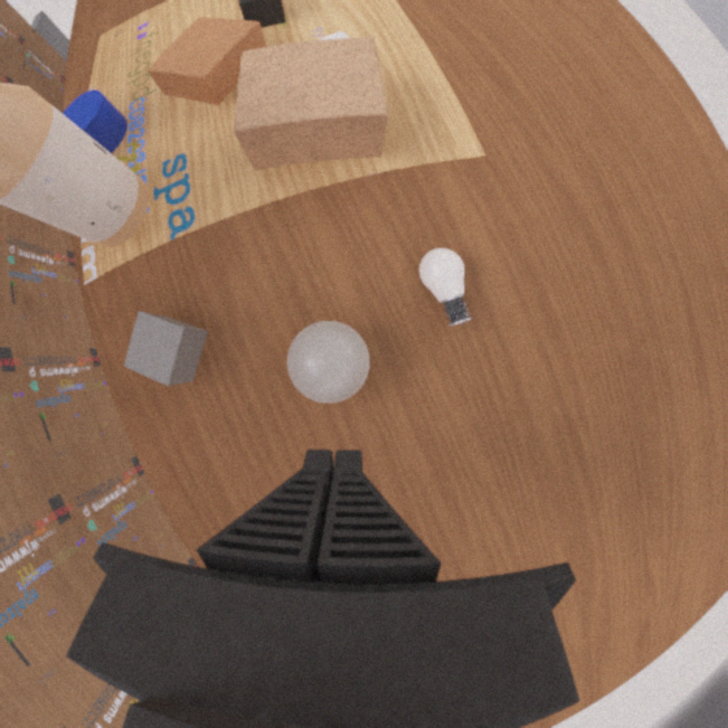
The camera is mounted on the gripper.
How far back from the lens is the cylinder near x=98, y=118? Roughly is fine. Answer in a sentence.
The distance from the camera to the cylinder near x=98, y=118 comes out to 14 cm.
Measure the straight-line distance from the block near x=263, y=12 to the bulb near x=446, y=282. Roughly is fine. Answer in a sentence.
The segment joining the block near x=263, y=12 and the bulb near x=446, y=282 has a length of 25 cm.
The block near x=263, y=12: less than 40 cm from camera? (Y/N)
Y.
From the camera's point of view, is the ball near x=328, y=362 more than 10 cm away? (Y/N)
Y.
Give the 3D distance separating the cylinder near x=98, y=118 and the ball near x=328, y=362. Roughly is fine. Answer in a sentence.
A straight line from the cylinder near x=98, y=118 to the ball near x=328, y=362 would be 23 cm long.
